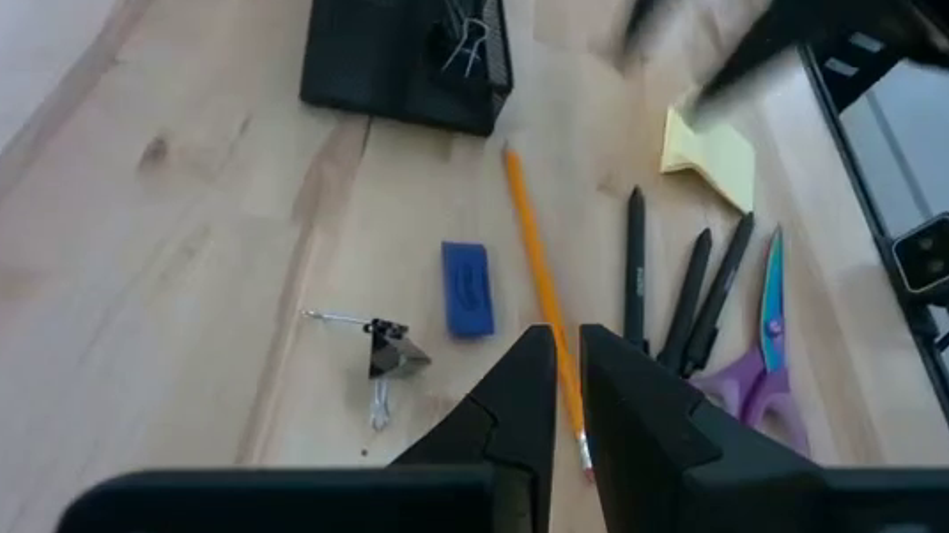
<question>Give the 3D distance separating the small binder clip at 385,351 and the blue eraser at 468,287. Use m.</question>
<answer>Around 0.061 metres.</answer>
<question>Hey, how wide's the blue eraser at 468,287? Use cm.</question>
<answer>2.1 centimetres, roughly.</answer>
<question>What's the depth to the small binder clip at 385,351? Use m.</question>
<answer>Close to 0.213 metres.</answer>
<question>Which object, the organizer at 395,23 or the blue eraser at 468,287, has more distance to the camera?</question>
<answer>I think the organizer.</answer>
